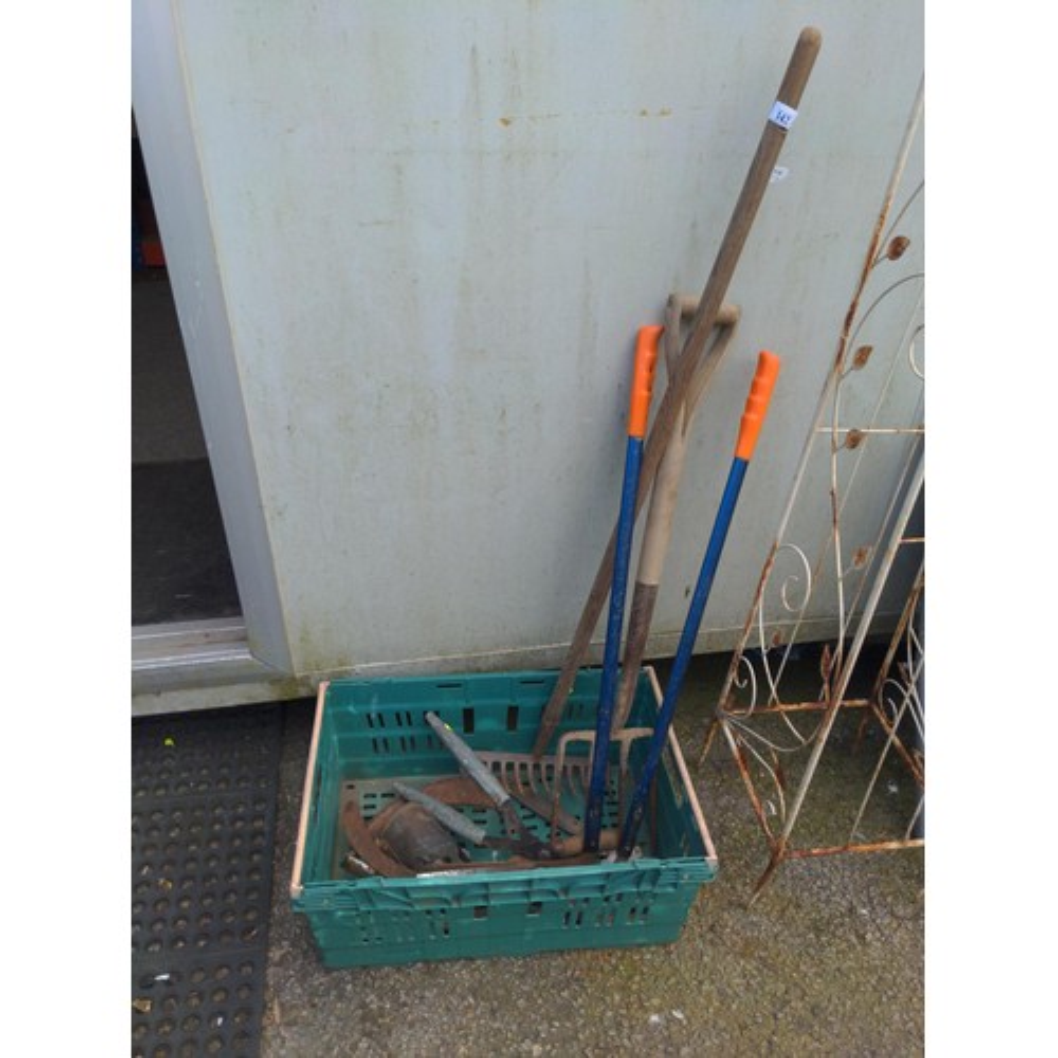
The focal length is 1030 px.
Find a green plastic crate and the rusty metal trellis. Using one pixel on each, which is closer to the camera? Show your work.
Green plastic crate: pixel (485, 898), depth ~ 142.3 cm
Rusty metal trellis: pixel (843, 574), depth ~ 174.4 cm
Comparison: 142.3 < 174.4
Closer: green plastic crate
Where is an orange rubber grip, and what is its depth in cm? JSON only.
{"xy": [644, 379], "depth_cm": 147.6}
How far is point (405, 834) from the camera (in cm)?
162.9
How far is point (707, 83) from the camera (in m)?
1.350
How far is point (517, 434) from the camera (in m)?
1.587
